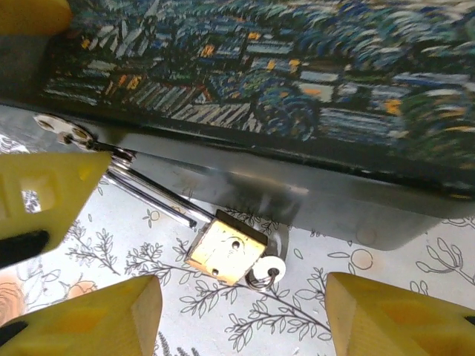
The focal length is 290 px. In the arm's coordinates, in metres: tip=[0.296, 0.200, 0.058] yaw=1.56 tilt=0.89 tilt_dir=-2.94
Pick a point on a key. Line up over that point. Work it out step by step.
Key: at (266, 270)
Spot straight below the gripper: (266, 293)
Error right in the picture ≈ 0.001 m
Error up in the picture ≈ 0.010 m
Picture right, in the arm's axes = (cos(yaw), sin(yaw)) = (cos(1.56), sin(1.56)) = (0.011, 1.000)
Picture up, in the arm's axes = (-sin(yaw), cos(yaw)) = (-1.000, 0.011)
Move = error right × picture right + error up × picture up = 0.001 × (0.011, 1.000) + 0.010 × (-1.000, 0.011) = (-0.010, 0.001) m
Target = tip + move = (0.296, 0.200) + (-0.010, 0.001) = (0.286, 0.201) m
Distance to move = √((-0.010)² + 0.001²) = 0.010 m
Lined up to begin with (within 0.02 m)? 0.010 < 0.02, so yes
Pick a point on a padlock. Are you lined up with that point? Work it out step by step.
Padlock: at (225, 248)
Spot straight below the gripper: (266, 293)
Error right in the picture ≈ -0.012 m
Error up in the picture ≈ 0.017 m
Picture right, in the arm's axes = (cos(yaw), sin(yaw)) = (cos(1.56), sin(1.56)) = (0.011, 1.000)
Picture up, in the arm's axes = (-sin(yaw), cos(yaw)) = (-1.000, 0.011)
Move = error right × picture right + error up × picture up = -0.012 × (0.011, 1.000) + 0.017 × (-1.000, 0.011) = (-0.017, -0.012) m
Target = tip + move = (0.296, 0.200) + (-0.017, -0.012) = (0.279, 0.188) m
Distance to move = √((-0.017)² + (-0.012)²) = 0.021 m
Lined up (within 0.02 m)? 0.021 ≥ 0.02, so no
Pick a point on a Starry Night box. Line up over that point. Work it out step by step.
Starry Night box: at (297, 67)
Spot straight below the gripper: (266, 293)
Error right in the picture ≈ 0.025 m
Error up in the picture ≈ 0.046 m
Picture right, in the arm's axes = (cos(yaw), sin(yaw)) = (cos(1.56), sin(1.56)) = (0.011, 1.000)
Picture up, in the arm's axes = (-sin(yaw), cos(yaw)) = (-1.000, 0.011)
Move = error right × picture right + error up × picture up = 0.025 × (0.011, 1.000) + 0.046 × (-1.000, 0.011) = (-0.046, 0.026) m
Target = tip + move = (0.296, 0.200) + (-0.046, 0.026) = (0.250, 0.226) m
Distance to move = √((-0.046)² + 0.026²) = 0.053 m
Lined up to begin with (within 0.02 m)? 0.053 ≥ 0.02, so no
